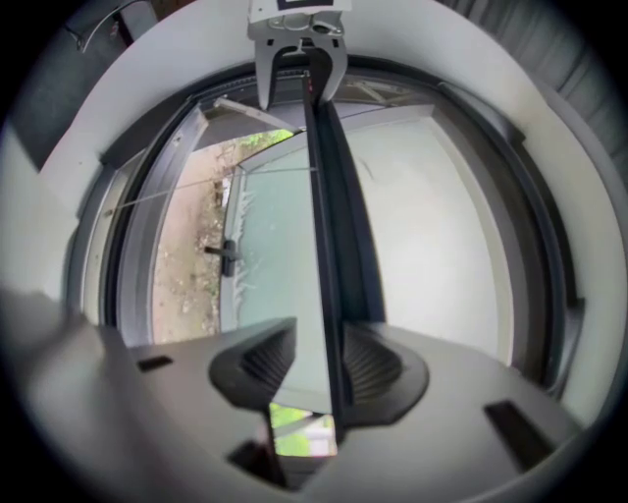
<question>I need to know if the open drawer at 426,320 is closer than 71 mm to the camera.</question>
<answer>No open drawer in view, so I can't say.</answer>
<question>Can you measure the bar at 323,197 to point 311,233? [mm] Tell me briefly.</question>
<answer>Roughly 250 mm.</answer>
